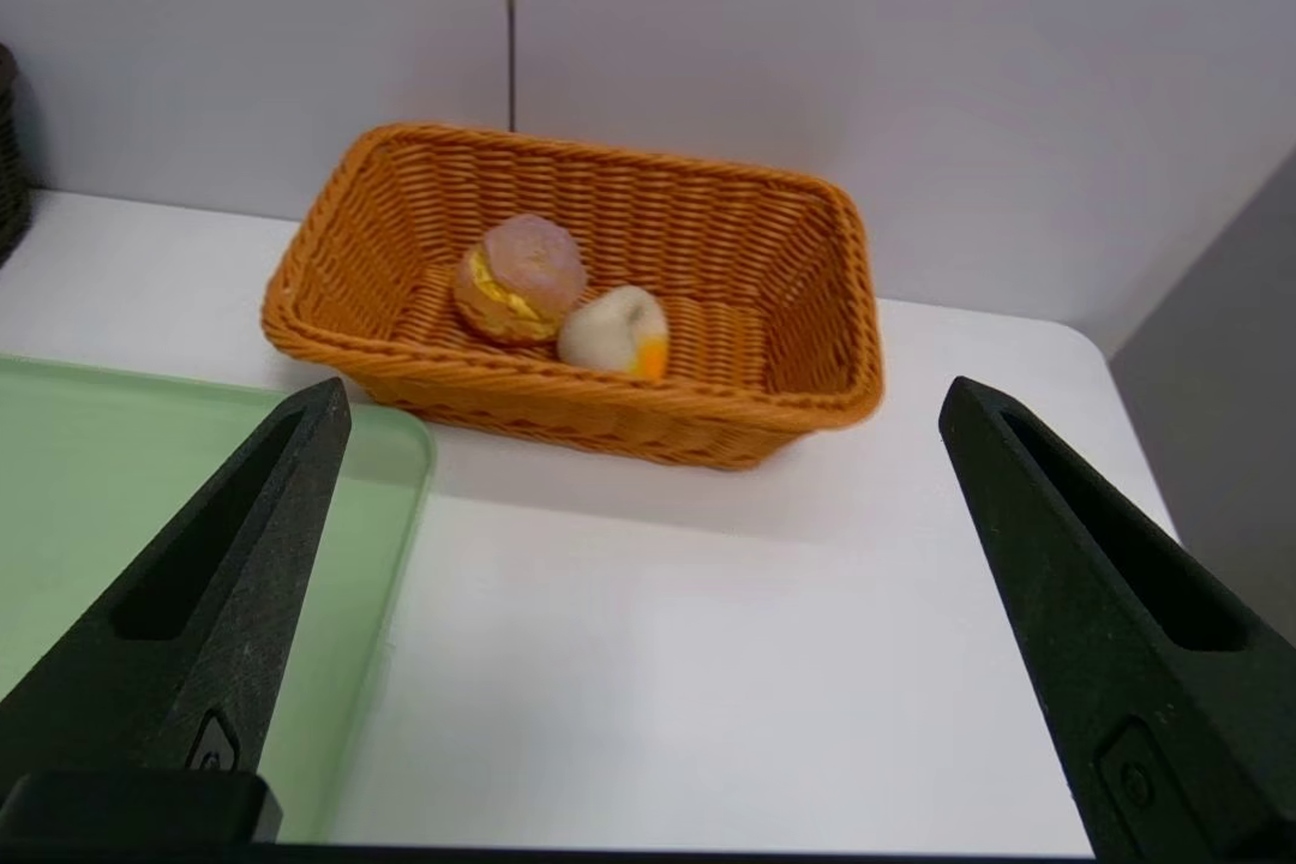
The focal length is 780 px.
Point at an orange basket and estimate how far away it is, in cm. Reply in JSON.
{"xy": [582, 402], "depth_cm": 34.8}
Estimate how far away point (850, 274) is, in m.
0.41
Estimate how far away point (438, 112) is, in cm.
46.6
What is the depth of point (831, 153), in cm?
45.7
